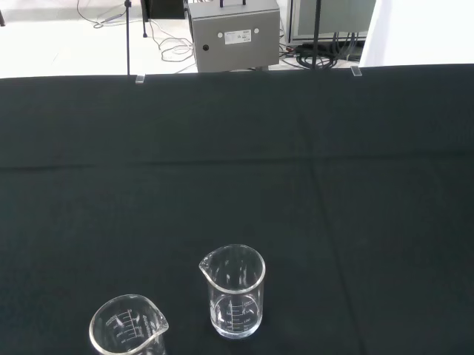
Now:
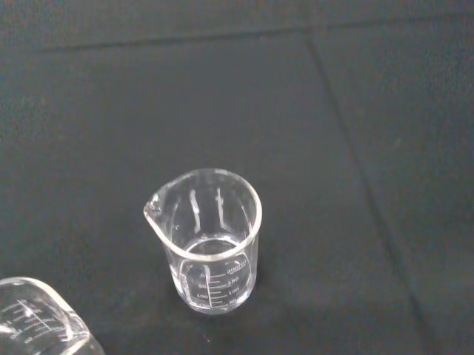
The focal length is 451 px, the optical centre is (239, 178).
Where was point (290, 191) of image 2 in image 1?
[289, 266]
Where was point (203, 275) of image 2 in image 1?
[229, 305]
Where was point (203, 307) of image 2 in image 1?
[227, 332]
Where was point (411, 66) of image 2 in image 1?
[380, 188]
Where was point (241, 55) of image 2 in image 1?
[263, 174]
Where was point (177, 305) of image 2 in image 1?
[211, 331]
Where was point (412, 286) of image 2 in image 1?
[362, 331]
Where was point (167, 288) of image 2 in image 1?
[205, 323]
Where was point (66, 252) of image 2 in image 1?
[144, 294]
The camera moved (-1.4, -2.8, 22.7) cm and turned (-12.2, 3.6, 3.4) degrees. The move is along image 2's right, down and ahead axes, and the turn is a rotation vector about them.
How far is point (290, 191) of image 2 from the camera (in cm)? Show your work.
In image 1: (289, 266)
Lens distortion: small
With the camera's turn undone = (289, 266) rotated by (12.2, -3.6, -3.4) degrees = (262, 167)
Shift in x = 262 - 290 = -28 px
Pixels from centre = 262 - 239 = 23 px
Depth = (focal length * move right - pixels from centre * move ahead) / shift = (451 * (-1.4) - 23 * 22.7) / (-28) = (-631.4 - 522.1) / (-28) = -1153.5 / (-28) = 41.2 cm
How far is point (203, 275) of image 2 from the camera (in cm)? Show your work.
In image 1: (229, 305)
Lens distortion: small
With the camera's turn undone = (229, 305) rotated by (12.2, -3.6, -3.4) degrees = (206, 207)
Shift in y = 207 - 275 = -68 px
Pixels from centre = 207 - 178 = 29 px
Depth = (focal length * move down - pixels from centre * move ahead) / shift = (451 * (-2.8) - 29 * 22.7) / (-68) = (-1262.8 - 658.3) / (-68) = -1921.1 / (-68) = 28.3 cm
